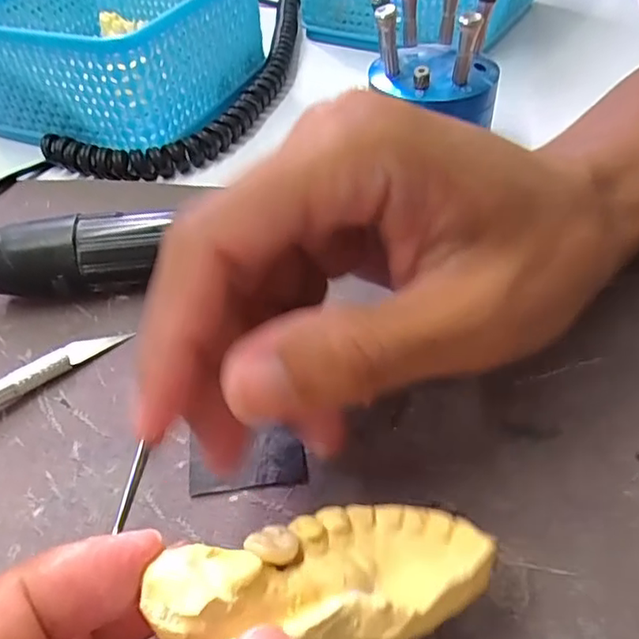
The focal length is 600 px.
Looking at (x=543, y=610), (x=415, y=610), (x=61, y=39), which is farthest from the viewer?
(x=61, y=39)

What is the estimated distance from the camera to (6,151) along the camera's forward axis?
1.097 ft

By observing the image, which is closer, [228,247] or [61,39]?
[228,247]

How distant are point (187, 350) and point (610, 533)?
4.62 inches

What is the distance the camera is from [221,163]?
0.302 metres

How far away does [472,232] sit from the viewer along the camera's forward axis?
0.133 meters

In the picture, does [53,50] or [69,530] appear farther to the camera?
[53,50]

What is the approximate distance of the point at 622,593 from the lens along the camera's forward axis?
14.6 centimetres

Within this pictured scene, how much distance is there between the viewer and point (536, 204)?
0.465 ft

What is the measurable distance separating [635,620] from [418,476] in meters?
0.059

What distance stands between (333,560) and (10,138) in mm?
313

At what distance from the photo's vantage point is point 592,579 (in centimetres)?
14.8

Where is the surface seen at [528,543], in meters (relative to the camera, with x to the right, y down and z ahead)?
(0.053, 0.057, 0.155)

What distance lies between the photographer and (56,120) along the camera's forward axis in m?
0.303

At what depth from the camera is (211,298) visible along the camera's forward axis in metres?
0.123

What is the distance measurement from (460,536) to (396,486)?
1.51 inches

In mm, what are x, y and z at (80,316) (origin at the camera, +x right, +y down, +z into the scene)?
(-91, -1, 223)

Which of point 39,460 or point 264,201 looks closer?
point 264,201

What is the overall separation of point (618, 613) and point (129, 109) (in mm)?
270

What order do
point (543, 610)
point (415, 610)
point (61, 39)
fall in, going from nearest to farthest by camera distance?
point (415, 610) → point (543, 610) → point (61, 39)

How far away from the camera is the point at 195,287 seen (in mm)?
121

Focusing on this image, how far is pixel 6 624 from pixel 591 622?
0.124m

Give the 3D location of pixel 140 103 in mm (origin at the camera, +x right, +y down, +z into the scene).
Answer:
(-85, -103, 279)
